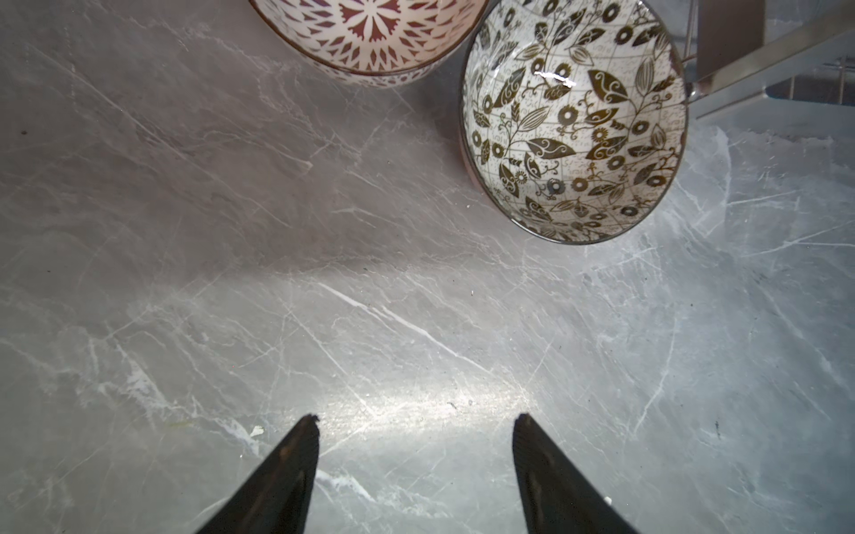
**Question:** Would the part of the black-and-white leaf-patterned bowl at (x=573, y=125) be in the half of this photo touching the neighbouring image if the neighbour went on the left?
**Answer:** No

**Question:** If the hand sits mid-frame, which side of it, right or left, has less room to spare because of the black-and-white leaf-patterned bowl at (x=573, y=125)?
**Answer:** Right

